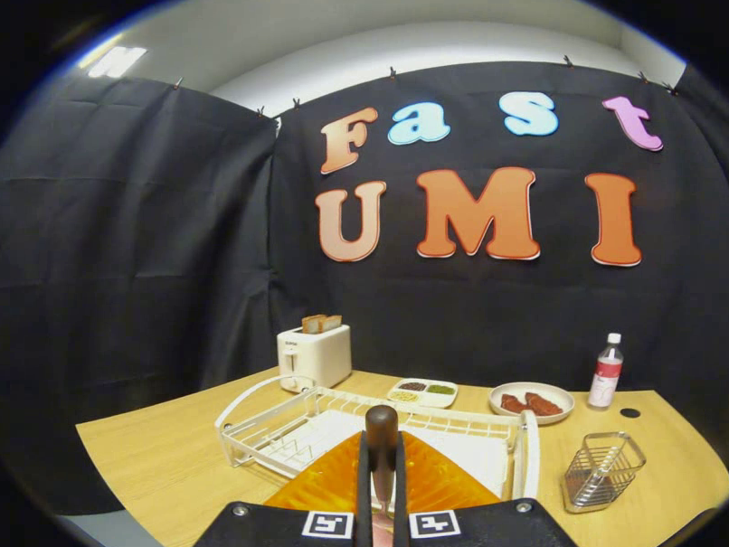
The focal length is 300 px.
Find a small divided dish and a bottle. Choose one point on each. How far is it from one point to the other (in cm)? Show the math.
Small divided dish: at (423, 392), depth ≈ 62.7 cm
Bottle: at (606, 372), depth ≈ 45.0 cm
Gap across the image ≈ 35.8 cm
Depth gap = 62.7 - 45.0 = 17.7 cm
Straight-line distance = sqrt(gap across the image^2 + depth gap^2) = sqrt(35.8^2 + 17.7^2) = 39.9 cm
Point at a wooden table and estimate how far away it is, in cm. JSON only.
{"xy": [154, 454], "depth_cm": 31.1}
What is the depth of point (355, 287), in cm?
90.7
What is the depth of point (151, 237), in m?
0.69
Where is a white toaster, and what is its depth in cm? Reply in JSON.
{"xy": [315, 355], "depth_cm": 60.0}
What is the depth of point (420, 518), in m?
0.07
